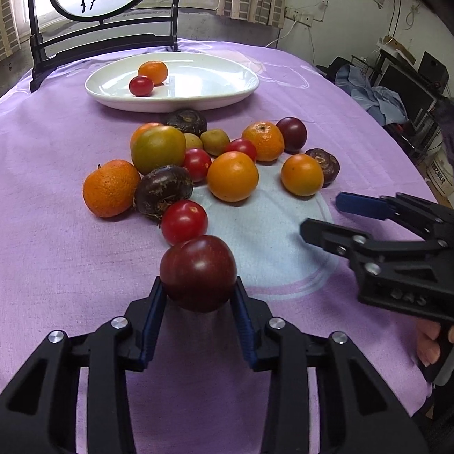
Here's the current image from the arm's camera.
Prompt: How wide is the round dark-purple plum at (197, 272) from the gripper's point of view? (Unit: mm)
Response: It's about 37 mm across.

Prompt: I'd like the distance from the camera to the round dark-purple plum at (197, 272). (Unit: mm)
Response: It's 96 mm away.

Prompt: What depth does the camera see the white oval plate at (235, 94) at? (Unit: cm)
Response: Estimated at 20.3 cm.

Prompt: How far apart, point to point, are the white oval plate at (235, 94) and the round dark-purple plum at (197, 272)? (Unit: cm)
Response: It comes to 20.5 cm.

